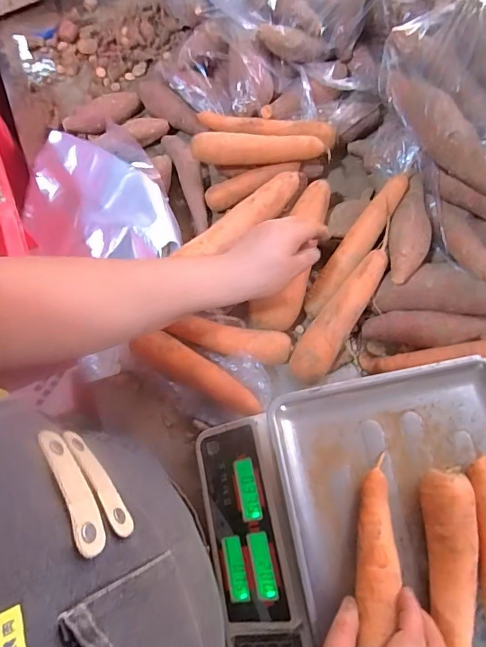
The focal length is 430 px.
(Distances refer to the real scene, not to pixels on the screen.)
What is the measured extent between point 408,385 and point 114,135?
529mm

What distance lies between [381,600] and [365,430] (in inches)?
5.62

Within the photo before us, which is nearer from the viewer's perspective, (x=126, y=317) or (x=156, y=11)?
(x=126, y=317)

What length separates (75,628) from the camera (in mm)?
203

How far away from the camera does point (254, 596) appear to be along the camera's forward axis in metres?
0.422

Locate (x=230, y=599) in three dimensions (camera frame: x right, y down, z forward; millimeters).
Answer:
(-10, 274, 434)

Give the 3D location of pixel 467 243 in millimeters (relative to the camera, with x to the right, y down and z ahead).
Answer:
(272, -95, 504)

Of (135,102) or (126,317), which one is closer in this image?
(126,317)

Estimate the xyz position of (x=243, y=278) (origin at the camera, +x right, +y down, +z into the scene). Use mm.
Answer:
(3, -42, 411)

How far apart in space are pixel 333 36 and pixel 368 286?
1.249 ft

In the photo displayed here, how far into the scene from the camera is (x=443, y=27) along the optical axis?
0.481 meters

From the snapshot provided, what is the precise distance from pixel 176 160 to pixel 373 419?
442 millimetres

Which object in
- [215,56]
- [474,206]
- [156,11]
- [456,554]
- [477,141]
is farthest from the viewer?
[156,11]

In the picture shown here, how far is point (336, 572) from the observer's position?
1.246ft

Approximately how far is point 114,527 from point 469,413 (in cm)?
35.0

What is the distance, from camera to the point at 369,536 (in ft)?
1.203

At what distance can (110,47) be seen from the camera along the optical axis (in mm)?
721

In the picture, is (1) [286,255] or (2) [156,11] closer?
(1) [286,255]

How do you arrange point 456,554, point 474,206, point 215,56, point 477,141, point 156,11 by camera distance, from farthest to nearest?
point 156,11 → point 215,56 → point 474,206 → point 477,141 → point 456,554

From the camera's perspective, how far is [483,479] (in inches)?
15.06

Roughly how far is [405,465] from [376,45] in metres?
0.617

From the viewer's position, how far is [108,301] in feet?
1.264

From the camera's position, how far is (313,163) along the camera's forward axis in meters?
0.612
